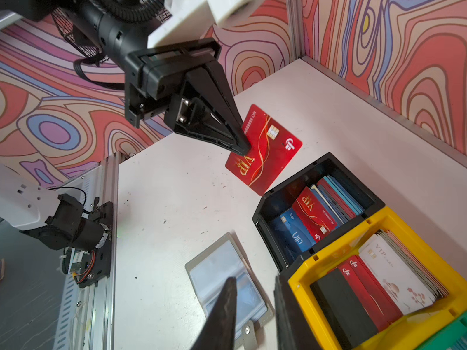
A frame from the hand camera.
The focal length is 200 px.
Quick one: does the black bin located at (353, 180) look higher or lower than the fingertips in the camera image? Higher.
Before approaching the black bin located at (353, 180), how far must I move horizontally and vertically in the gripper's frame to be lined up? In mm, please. right by 154 / down by 62
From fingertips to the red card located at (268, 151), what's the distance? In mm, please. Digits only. 121
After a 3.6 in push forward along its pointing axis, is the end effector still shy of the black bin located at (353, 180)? Yes.
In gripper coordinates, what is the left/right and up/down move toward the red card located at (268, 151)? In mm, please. right by 10 / up by 21
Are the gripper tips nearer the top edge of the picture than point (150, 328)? Yes.
